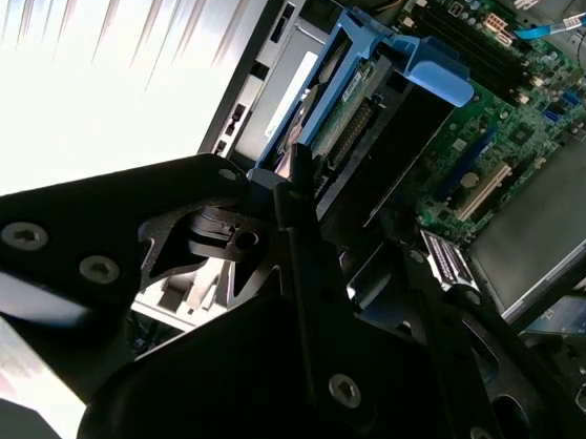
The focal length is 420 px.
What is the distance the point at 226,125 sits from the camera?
0.322 m

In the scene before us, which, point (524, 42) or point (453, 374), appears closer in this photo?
point (453, 374)

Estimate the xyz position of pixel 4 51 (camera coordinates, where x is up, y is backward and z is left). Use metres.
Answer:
(0.188, -0.466, 0.323)

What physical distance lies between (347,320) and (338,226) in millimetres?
59

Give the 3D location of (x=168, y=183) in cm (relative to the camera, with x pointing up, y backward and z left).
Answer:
(0.8, -9.7, 2.9)

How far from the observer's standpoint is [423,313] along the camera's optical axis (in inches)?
3.83

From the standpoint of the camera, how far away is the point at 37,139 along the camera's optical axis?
0.520 metres

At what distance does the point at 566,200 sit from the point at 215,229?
0.452 metres

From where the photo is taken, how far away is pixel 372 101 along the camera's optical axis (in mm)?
128

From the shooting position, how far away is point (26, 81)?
18.97 inches

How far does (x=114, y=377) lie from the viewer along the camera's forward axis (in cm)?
6.2

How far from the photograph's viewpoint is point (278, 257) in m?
0.098

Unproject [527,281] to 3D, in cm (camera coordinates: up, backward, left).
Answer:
(-6.7, -43.5, -25.0)

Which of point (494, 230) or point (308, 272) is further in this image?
point (494, 230)

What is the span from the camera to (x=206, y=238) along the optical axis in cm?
10.8

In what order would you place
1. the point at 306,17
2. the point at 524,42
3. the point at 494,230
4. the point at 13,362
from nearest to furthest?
the point at 13,362 < the point at 306,17 < the point at 524,42 < the point at 494,230

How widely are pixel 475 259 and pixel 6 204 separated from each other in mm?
535

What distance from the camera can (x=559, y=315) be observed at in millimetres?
612

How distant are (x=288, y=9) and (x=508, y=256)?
0.371m

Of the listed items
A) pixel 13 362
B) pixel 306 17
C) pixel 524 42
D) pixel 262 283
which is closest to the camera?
pixel 13 362

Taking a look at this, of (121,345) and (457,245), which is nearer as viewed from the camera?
(121,345)

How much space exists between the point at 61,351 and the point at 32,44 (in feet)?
1.689

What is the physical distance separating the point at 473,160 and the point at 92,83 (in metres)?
0.450
